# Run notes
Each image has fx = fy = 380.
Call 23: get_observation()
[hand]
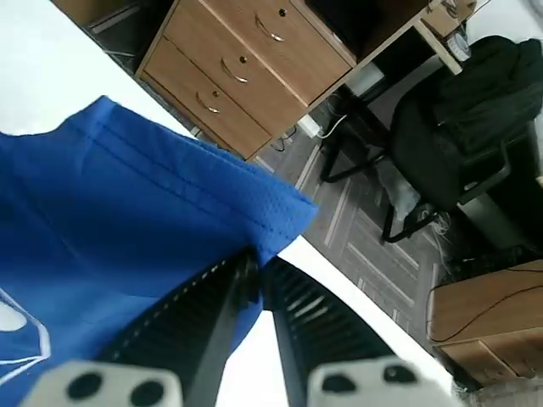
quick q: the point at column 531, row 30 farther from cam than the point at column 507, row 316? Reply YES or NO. YES.
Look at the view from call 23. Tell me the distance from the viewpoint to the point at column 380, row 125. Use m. Roughly 2.39m.
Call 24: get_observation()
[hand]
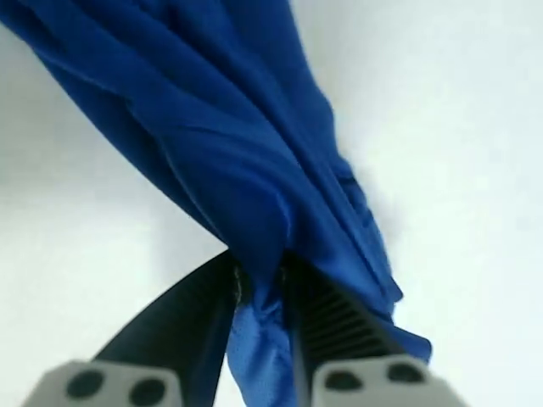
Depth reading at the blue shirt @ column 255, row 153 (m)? Roughly 0.13m.
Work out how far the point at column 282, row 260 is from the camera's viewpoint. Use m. Roughly 0.13m.
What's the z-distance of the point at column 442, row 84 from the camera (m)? Roughly 0.15m.
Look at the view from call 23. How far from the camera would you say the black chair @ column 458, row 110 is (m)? Roughly 1.91m.
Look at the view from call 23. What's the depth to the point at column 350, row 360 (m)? Roughly 0.08m.
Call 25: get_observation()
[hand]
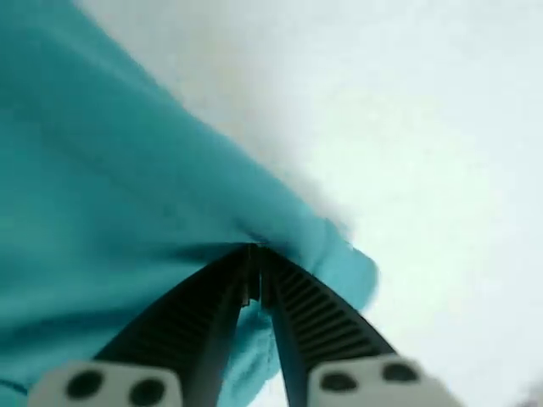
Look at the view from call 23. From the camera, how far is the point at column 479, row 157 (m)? Roughly 2.07m.
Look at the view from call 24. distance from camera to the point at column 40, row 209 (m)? Roughly 0.14m.
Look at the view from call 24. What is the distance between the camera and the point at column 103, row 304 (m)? Roughly 0.16m.
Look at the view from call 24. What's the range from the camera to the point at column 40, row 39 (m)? Roughly 0.11m.
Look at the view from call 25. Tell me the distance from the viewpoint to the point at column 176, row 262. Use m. Roughly 0.13m.
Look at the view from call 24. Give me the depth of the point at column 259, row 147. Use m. Roughly 0.13m.
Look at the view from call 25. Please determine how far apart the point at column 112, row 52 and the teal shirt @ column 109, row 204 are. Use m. Roughly 0.04m.
